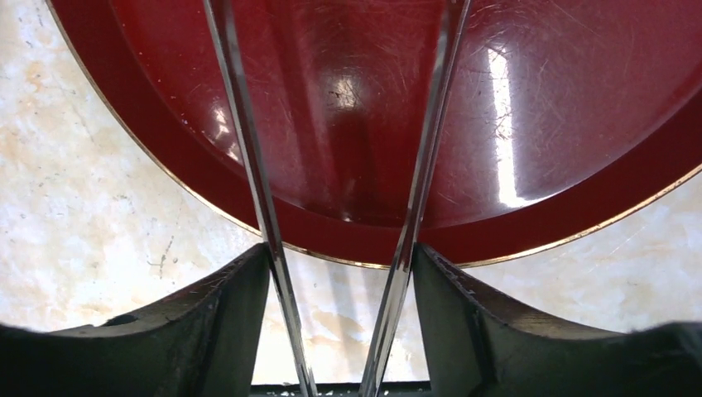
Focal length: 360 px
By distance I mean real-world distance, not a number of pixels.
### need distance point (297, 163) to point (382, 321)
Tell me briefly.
About 10.0cm.

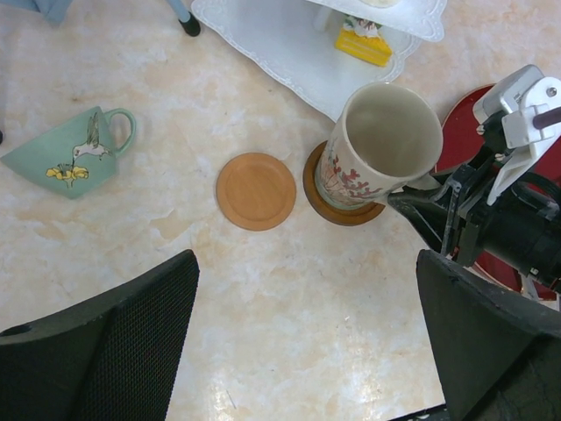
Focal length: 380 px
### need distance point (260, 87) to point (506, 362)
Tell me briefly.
About 43.6cm.

